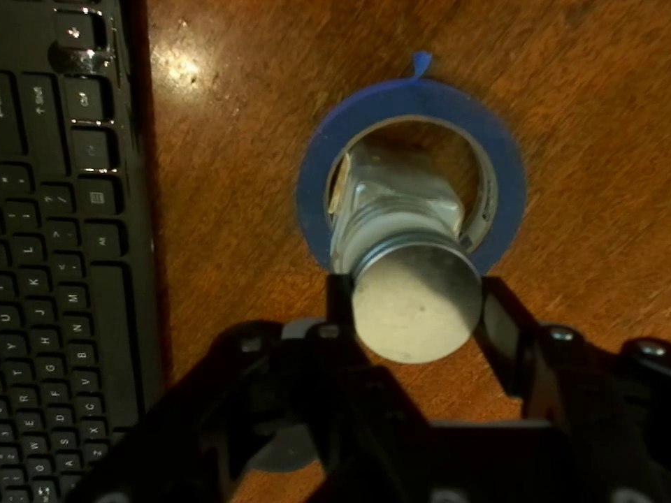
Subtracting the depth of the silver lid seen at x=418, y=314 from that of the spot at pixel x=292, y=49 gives 0.073 meters.
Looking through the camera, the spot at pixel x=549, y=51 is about 0.237 meters away.
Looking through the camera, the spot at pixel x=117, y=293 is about 0.277 meters away.
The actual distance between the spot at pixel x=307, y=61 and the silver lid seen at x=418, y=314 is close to 0.138 meters.
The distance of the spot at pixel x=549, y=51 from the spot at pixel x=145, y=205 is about 0.209 meters.
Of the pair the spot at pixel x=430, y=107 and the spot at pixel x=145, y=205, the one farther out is the spot at pixel x=145, y=205.
